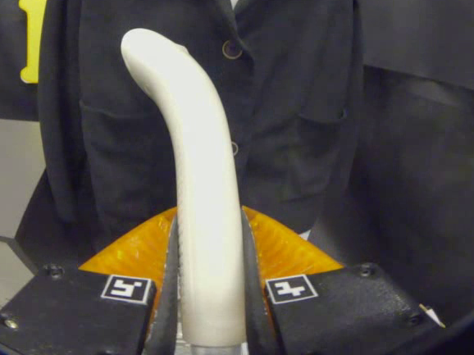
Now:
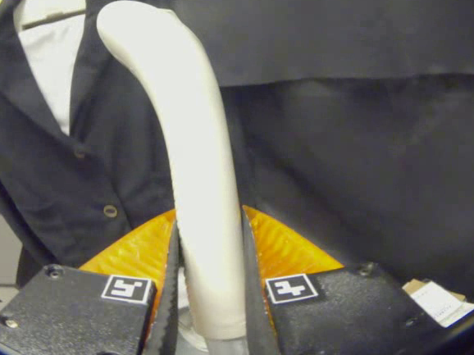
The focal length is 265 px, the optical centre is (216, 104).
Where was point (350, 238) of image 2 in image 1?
[388, 252]
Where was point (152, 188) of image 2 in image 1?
[289, 133]
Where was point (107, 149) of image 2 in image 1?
[267, 62]
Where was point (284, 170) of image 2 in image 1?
[359, 164]
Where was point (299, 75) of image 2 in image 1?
[427, 71]
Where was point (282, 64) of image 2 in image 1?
[414, 56]
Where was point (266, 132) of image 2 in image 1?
[358, 119]
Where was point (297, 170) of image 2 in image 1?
[374, 167]
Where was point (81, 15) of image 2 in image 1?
out of view
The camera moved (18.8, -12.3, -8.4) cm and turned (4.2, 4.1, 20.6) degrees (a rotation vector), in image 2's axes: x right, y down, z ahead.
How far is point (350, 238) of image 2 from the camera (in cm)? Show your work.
Same point in image 1: (388, 252)
Lens distortion: too large to triangulate
Depth by eye ≈ 55.8 cm
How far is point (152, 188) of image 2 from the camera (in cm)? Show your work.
Same point in image 1: (289, 133)
Lens distortion: too large to triangulate
Depth by eye ≈ 41.7 cm
